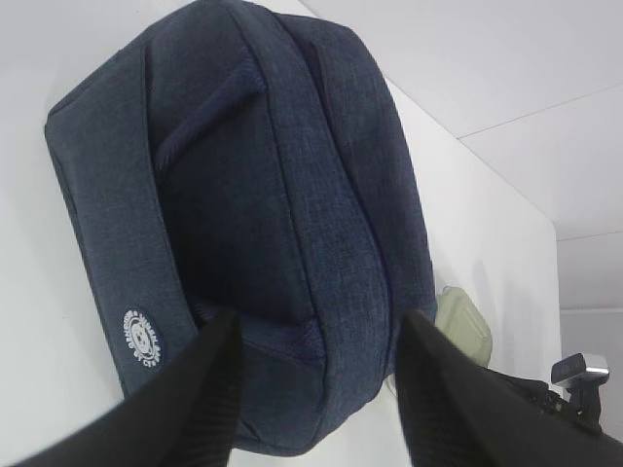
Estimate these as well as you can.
Please report the distance between the lens and the point at (9, 259).
28.8 cm
What depth does the camera see the point at (283, 66) at?
20.6 cm
Can you tell if the point at (120, 409) is closer to the camera than the bag @ (254, 215)?
Yes
As seen in the photo, which lies farther from the camera: the point at (55, 163) or the point at (201, 451)?
The point at (55, 163)
From the camera, how far is the point at (201, 198)?
22.8 cm
